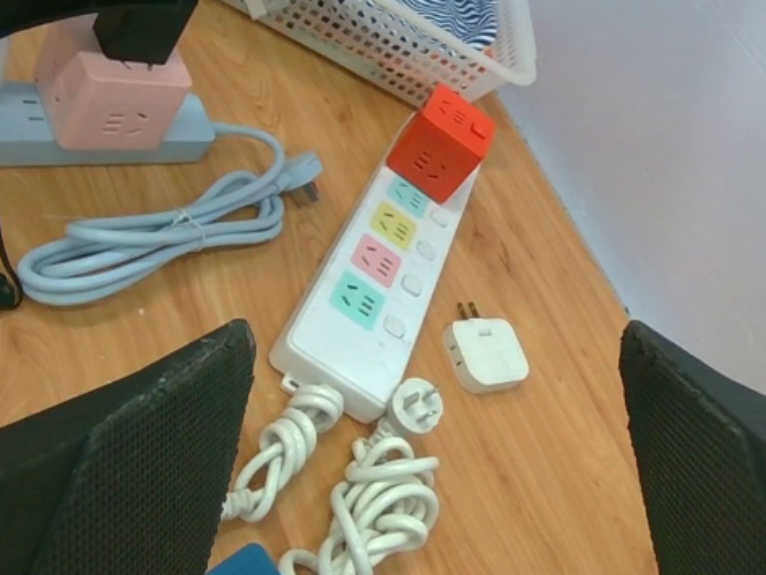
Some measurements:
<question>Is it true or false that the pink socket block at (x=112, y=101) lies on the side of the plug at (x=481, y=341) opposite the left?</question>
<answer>false</answer>
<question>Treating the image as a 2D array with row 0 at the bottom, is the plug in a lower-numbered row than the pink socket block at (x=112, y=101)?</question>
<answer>yes</answer>
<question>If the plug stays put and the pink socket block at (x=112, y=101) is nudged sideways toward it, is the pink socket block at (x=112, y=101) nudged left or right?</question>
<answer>right</answer>
